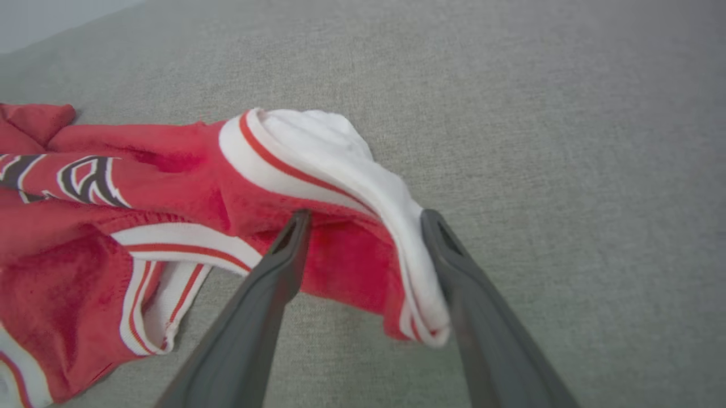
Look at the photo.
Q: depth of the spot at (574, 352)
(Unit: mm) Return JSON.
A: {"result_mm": 113}
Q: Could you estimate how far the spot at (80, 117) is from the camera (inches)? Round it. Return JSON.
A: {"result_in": 9}
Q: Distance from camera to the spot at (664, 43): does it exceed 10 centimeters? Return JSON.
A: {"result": true}
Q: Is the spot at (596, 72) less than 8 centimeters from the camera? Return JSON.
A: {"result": false}
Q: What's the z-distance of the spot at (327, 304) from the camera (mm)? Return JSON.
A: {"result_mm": 137}
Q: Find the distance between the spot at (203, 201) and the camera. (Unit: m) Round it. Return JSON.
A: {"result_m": 0.12}
